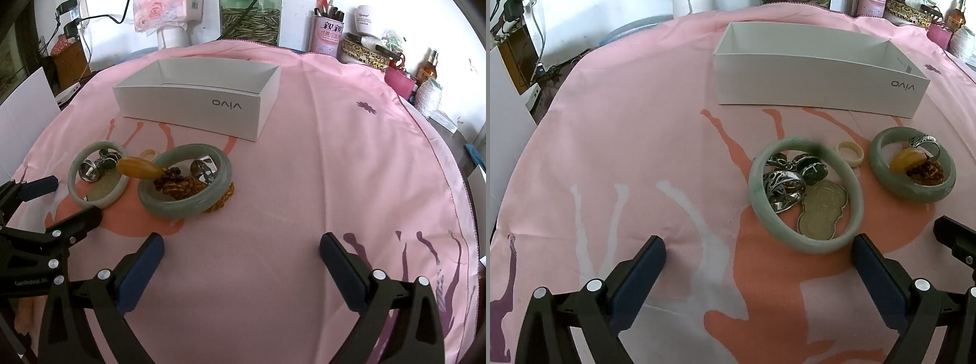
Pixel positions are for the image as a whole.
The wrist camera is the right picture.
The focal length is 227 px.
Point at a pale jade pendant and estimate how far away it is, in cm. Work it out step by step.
Position in the image: (822, 213)
Edges: (801, 202), (841, 217)
Size in pixels = √((841 - 801)² + (217 - 202)²) = 43 px
Physical size ≈ 2.5 cm
Depth = focal length × physical size / size in pixels = 227 × 2.5 / 43 = 13.2 cm
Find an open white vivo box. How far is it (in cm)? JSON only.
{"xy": [817, 69], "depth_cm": 15.0}
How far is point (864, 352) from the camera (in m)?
0.076
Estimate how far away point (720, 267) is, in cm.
10.5
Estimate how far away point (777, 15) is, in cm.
26.0
